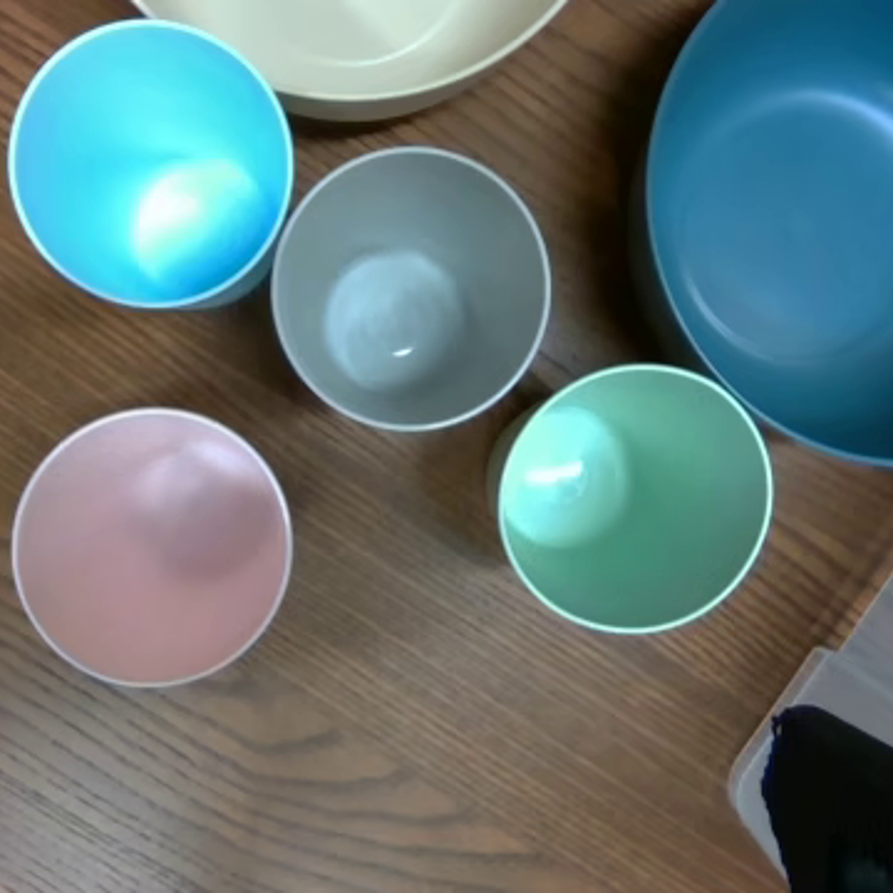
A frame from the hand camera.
Depth-wise, along the approach, the green cup @ x=633, y=472 lies in front of the fingers by 7.8 inches.
Seen from the hand camera, aiming at the light blue cup @ x=147, y=147 calls for a shift up.
In the photo, the green cup @ x=633, y=472 is found to the right of the gripper.
For alignment with the pink cup @ x=155, y=544, the direction of travel is left.
The lateral move that lines the hand up with the light blue cup @ x=147, y=147 is 3.2 inches to the left.
Along the gripper's pointing direction, the pink cup @ x=155, y=544 lies ahead of the fingertips by 7.0 inches.
Depth-wise, along the approach, the light blue cup @ x=147, y=147 lies in front of the fingers by 8.8 inches.
